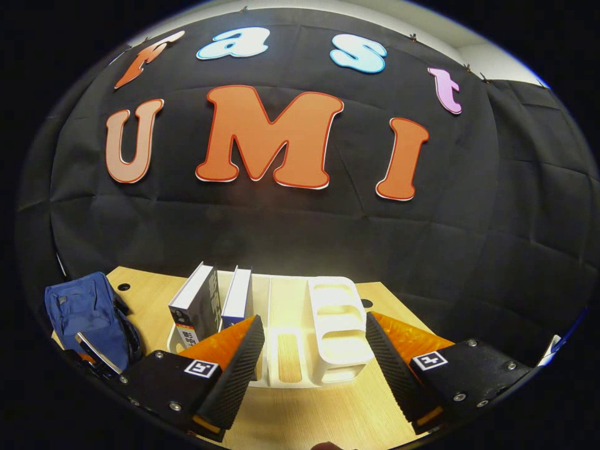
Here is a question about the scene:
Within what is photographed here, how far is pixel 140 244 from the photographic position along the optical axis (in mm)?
544

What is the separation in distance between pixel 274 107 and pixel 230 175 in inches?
8.81

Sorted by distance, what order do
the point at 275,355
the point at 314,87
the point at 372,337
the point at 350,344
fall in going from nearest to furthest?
the point at 372,337 < the point at 350,344 < the point at 275,355 < the point at 314,87

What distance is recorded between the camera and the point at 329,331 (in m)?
0.273

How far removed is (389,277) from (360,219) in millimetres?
294

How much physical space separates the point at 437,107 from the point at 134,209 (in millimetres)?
1092

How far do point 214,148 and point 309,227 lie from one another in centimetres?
35.5

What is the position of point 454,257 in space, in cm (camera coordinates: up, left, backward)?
(-14.9, -64.9, -65.5)

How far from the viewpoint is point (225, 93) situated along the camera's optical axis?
1.258 feet

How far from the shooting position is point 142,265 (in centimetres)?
57.4

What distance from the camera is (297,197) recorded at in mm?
525

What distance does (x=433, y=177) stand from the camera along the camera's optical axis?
540 mm

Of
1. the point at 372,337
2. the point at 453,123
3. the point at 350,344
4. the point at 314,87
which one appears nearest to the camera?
the point at 372,337

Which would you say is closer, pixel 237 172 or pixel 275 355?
pixel 275 355

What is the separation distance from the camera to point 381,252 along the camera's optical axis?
0.621 m

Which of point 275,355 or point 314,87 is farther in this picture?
point 314,87

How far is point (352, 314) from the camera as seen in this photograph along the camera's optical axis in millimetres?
313

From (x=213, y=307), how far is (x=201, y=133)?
0.456 m

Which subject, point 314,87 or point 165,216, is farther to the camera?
point 165,216

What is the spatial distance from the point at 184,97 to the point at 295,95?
307 mm

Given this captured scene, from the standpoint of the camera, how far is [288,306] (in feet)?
1.388

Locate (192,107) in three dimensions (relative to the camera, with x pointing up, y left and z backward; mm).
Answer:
(353, 284, -386)

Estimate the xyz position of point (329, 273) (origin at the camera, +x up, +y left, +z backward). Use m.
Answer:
(-0.179, -0.095, -0.638)
